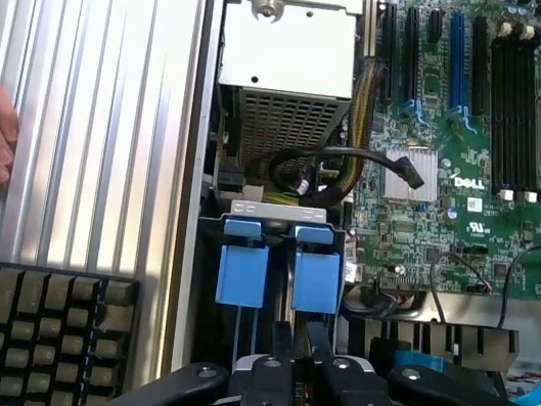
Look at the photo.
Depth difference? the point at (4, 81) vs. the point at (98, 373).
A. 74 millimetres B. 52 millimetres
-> A
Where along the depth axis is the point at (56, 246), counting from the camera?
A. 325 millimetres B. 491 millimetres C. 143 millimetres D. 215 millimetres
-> A
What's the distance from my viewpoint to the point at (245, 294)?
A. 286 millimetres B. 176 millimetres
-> B
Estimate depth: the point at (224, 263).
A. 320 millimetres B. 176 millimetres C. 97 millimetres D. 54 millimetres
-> B
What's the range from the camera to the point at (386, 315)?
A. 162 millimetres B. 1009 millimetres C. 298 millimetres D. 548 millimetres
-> C
